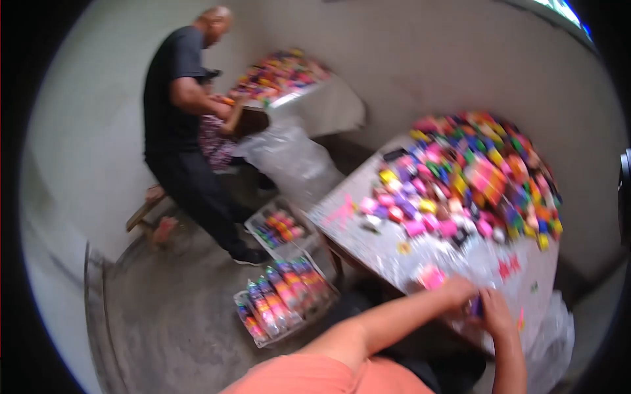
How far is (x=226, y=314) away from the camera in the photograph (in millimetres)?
1066

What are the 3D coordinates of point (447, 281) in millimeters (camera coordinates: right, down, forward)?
(301, 204, 413)

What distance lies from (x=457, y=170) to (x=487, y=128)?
0.288 meters

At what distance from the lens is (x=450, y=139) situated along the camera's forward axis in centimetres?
73.4

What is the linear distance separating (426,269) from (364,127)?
1185 mm

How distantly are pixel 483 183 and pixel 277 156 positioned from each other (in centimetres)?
104.6

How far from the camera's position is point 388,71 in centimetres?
113.8

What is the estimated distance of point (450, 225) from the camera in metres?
0.561

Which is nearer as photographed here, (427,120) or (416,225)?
(416,225)

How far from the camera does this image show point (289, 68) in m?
1.332

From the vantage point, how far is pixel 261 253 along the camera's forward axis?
4.398 feet

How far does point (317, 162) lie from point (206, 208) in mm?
727

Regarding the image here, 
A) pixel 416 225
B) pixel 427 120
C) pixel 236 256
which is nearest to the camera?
pixel 416 225

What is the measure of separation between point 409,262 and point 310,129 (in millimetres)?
1131

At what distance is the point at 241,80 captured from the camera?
150.4 cm

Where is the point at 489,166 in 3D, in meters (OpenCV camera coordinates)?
(0.574, -0.120, 0.542)

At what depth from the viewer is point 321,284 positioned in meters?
0.961

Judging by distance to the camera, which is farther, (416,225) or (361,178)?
(361,178)

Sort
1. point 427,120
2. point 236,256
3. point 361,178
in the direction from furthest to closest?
point 236,256
point 427,120
point 361,178

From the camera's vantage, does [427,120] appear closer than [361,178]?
No

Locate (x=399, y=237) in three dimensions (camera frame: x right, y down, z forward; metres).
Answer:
(0.223, 0.116, 0.594)

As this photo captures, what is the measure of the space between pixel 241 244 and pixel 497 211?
53.82 inches

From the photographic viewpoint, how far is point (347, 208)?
705 millimetres
